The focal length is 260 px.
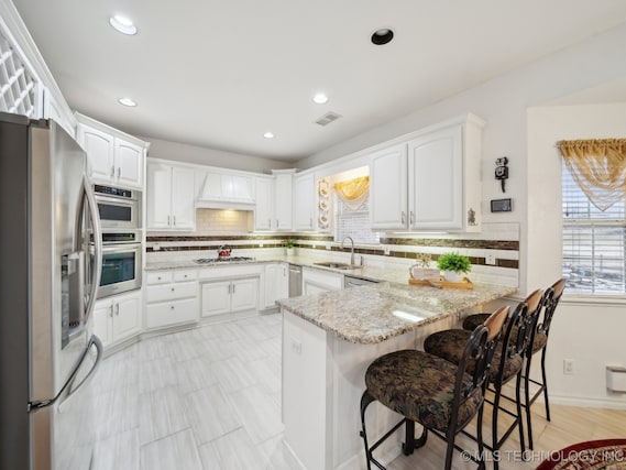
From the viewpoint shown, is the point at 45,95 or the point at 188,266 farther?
the point at 188,266

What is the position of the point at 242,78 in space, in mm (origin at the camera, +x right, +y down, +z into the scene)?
(-634, -1402, 2339)

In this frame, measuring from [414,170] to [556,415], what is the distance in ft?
7.35

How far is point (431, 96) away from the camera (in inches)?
105

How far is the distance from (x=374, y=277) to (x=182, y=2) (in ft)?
8.67

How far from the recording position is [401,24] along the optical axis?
1.74 meters

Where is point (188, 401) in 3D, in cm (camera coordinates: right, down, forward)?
(-100, 134, 210)

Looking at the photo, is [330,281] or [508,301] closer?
[508,301]

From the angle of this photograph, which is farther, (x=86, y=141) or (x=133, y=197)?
(x=133, y=197)

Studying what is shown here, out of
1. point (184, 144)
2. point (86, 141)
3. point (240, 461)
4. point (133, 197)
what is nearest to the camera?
point (240, 461)

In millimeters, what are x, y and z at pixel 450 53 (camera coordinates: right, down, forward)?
(1049, -1388, 2025)

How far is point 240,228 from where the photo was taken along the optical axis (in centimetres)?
462

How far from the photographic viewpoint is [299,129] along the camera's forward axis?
351cm

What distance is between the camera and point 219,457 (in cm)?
158

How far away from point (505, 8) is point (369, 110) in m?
1.46

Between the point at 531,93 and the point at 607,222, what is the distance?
1.20 meters

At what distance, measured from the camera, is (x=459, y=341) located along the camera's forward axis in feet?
5.31

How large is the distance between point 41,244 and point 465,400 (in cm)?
172

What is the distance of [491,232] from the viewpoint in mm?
2378

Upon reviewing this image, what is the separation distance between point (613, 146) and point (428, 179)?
129 cm

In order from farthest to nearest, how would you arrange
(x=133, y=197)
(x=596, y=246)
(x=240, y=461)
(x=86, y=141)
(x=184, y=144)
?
(x=184, y=144) > (x=133, y=197) > (x=86, y=141) > (x=596, y=246) > (x=240, y=461)

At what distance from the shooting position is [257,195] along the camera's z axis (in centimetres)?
451

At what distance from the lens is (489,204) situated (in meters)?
2.38
